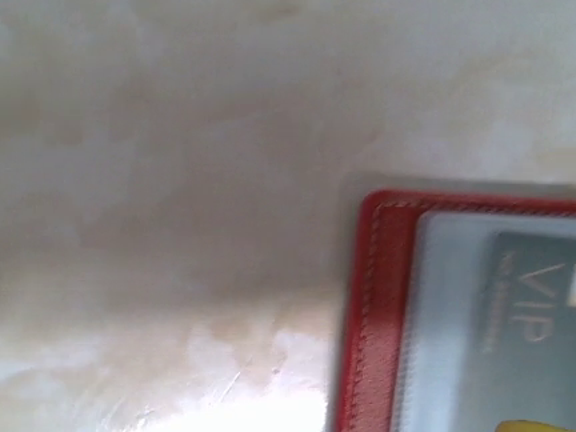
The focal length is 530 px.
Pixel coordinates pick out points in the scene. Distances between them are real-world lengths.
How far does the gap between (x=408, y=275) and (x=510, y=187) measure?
0.116 ft

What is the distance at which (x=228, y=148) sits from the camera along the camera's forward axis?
0.406 feet

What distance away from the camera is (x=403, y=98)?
0.428ft

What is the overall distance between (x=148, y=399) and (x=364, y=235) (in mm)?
68

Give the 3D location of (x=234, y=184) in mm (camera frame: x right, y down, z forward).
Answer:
(-13, -7, 125)

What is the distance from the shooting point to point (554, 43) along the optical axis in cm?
13.6

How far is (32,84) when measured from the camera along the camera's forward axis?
0.114 metres

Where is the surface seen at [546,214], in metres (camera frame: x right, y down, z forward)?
(0.063, 0.000, 0.136)

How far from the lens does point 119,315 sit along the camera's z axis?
123mm

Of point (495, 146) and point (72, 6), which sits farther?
point (495, 146)

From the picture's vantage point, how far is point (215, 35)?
0.395ft

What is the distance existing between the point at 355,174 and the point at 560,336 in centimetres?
6.4

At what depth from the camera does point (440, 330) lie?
12.9cm

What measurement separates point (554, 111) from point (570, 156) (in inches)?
0.48

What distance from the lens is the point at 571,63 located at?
0.452 feet

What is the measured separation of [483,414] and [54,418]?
108 mm

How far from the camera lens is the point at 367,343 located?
0.430ft

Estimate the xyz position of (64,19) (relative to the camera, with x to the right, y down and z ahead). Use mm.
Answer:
(-49, -44, 113)

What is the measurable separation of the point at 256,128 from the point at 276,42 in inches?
0.78
